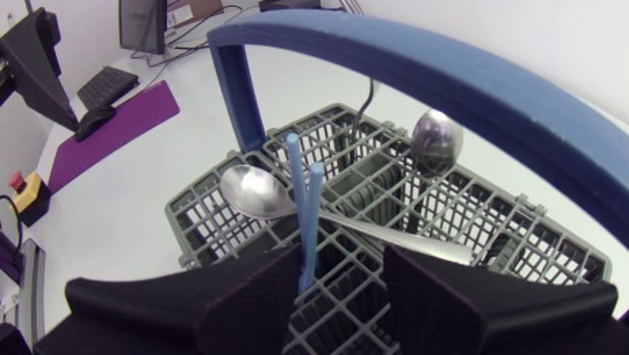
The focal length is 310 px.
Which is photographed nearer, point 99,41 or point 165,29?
point 165,29

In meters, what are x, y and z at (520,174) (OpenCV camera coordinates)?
(0.234, -0.002, 0.296)

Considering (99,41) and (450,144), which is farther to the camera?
(99,41)

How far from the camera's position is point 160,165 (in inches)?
17.03

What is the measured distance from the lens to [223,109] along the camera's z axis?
0.52 meters

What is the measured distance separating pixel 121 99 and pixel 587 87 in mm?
1063

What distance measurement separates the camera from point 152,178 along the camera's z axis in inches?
16.22

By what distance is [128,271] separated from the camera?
297 millimetres

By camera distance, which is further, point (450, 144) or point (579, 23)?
point (579, 23)

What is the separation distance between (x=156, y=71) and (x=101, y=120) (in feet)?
0.91

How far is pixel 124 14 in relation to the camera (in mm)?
929

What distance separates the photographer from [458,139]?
0.473ft

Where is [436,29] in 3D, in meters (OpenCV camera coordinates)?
(0.278, -0.347, 0.619)

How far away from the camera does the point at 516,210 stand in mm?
151

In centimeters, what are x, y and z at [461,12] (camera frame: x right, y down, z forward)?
(30.5, -35.3, 53.6)

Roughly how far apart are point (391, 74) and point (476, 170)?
302mm

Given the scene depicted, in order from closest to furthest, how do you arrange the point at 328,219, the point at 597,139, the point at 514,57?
the point at 597,139 < the point at 328,219 < the point at 514,57

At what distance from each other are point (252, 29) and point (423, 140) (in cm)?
9.7

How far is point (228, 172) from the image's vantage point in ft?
0.61

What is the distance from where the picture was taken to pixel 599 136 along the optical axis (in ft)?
0.11

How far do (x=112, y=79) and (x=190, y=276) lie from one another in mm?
1012

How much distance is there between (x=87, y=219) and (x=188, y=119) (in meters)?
0.25

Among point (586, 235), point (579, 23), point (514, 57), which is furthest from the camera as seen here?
point (514, 57)
